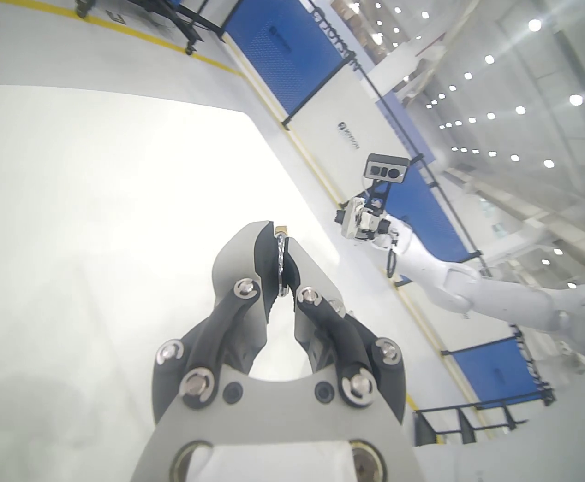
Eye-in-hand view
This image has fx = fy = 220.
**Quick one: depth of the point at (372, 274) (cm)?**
About 308.3 cm

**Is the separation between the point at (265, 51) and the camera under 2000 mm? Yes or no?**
No

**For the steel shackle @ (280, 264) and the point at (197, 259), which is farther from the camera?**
The point at (197, 259)

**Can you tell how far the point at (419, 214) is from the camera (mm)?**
About 2966 mm

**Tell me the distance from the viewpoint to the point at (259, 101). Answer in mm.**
About 2948 mm

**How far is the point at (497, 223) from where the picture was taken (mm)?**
About 4367 mm

